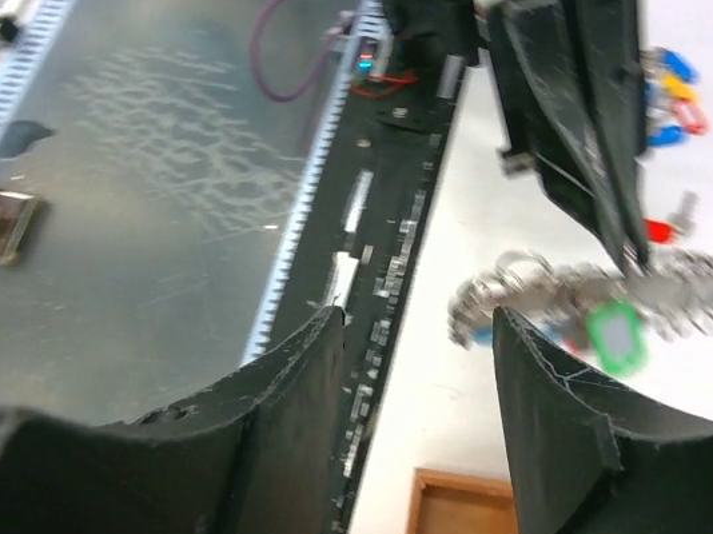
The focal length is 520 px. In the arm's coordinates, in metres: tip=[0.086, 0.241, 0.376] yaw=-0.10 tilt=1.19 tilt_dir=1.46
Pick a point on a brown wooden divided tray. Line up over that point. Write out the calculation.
Brown wooden divided tray: pixel (462, 527)
Going straight down, the gripper lands at: (406, 389)
Gap right in the picture ≈ 0.052 m
Gap up in the picture ≈ -0.120 m
Picture right, in the arm's axes = (cos(yaw), sin(yaw)) = (cos(-0.10), sin(-0.10)) = (0.995, -0.100)
Picture up, in the arm's axes = (-sin(yaw), cos(yaw)) = (0.100, 0.995)
Move = gap right × picture right + gap up × picture up = 0.052 × (0.995, -0.100) + (-0.120) × (0.100, 0.995) = (0.040, -0.125) m
New position = tip + move = (0.086, 0.241) + (0.040, -0.125) = (0.126, 0.116) m
Distance to move = √(0.040² + (-0.125)²) = 0.131 m
Lined up already (within 0.02 m)? 0.131 ≥ 0.02, so no
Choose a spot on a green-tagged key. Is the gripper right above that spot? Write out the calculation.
Green-tagged key: pixel (614, 325)
Going straight down, the gripper lands at: (406, 389)
Gap right in the picture ≈ 0.086 m
Gap up in the picture ≈ 0.011 m
Picture right, in the arm's axes = (cos(yaw), sin(yaw)) = (cos(-0.10), sin(-0.10)) = (0.995, -0.100)
Picture up, in the arm's axes = (-sin(yaw), cos(yaw)) = (0.100, 0.995)
Move = gap right × picture right + gap up × picture up = 0.086 × (0.995, -0.100) + 0.011 × (0.100, 0.995) = (0.087, 0.002) m
New position = tip + move = (0.086, 0.241) + (0.087, 0.002) = (0.173, 0.243) m
Distance to move = √(0.087² + 0.002²) = 0.087 m
Lined up (within 0.02 m)? 0.087 ≥ 0.02, so no
